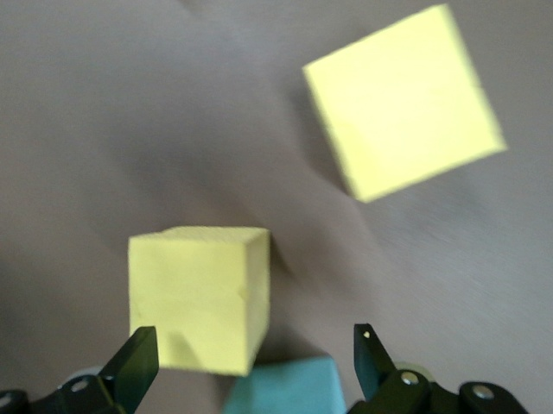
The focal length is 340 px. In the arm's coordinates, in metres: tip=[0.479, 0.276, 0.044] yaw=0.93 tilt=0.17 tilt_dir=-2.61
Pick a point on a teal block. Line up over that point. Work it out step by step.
Teal block: pixel (284, 387)
Where the gripper would land: (256, 329)
Error right in the picture: about 0.010 m
Error up in the picture: about -0.041 m
Picture right, in the arm's axes = (cos(yaw), sin(yaw)) = (cos(0.93), sin(0.93)) = (0.598, 0.802)
Picture up, in the arm's axes = (-sin(yaw), cos(yaw)) = (-0.802, 0.598)
Move = error right * picture right + error up * picture up = 0.010 * (0.598, 0.802) + (-0.041) * (-0.802, 0.598) = (0.039, -0.016) m
Goal = tip + move = (0.479, 0.276) + (0.039, -0.016) = (0.518, 0.260) m
Distance to move = sqrt(0.039^2 + (-0.016)^2) = 0.042 m
Lined up already (within 0.02 m)? 0.042 >= 0.02, so no
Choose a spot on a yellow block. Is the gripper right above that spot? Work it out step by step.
Yellow block: pixel (200, 298)
Where the gripper would land: (256, 329)
Error right in the picture: about -0.021 m
Error up in the picture: about 0.021 m
Picture right, in the arm's axes = (cos(yaw), sin(yaw)) = (cos(0.93), sin(0.93)) = (0.598, 0.802)
Picture up, in the arm's axes = (-sin(yaw), cos(yaw)) = (-0.802, 0.598)
Move = error right * picture right + error up * picture up = -0.021 * (0.598, 0.802) + 0.021 * (-0.802, 0.598) = (-0.029, -0.004) m
Goal = tip + move = (0.479, 0.276) + (-0.029, -0.004) = (0.450, 0.272) m
Distance to move = sqrt((-0.029)^2 + (-0.004)^2) = 0.029 m
Lined up (within 0.02 m)? 0.029 >= 0.02, so no
